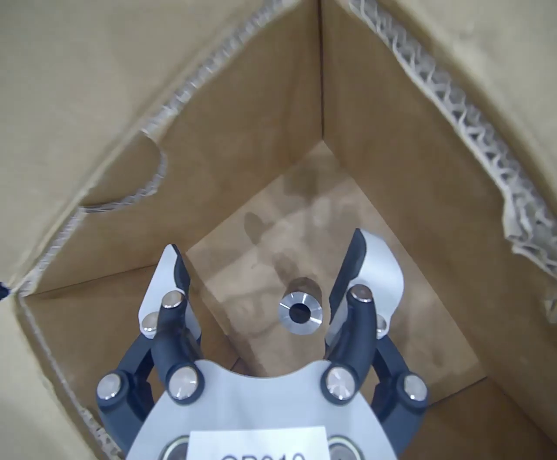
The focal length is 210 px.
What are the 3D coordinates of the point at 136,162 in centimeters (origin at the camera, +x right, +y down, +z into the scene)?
(-6.5, -3.2, 9.8)

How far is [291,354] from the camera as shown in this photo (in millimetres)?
232

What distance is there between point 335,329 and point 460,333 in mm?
204

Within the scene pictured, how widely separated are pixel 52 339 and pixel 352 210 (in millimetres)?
247

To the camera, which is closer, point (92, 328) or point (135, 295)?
point (92, 328)

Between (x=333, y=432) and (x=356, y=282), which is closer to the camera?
(x=333, y=432)

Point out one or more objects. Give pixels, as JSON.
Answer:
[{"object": "small metal cylinder", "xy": [300, 312]}]

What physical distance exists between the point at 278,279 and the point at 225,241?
0.074 meters

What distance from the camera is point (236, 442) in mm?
46

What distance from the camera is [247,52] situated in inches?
3.20

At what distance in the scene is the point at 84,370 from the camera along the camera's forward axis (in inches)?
4.88

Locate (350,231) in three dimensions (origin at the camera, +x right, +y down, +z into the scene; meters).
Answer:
(0.078, 0.002, 0.210)

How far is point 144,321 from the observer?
0.269 feet

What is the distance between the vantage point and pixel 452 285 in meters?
0.147

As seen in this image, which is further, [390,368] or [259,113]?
[259,113]

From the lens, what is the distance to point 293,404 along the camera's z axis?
0.174 ft

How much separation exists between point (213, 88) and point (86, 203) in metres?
0.083

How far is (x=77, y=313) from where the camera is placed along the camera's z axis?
0.457 feet
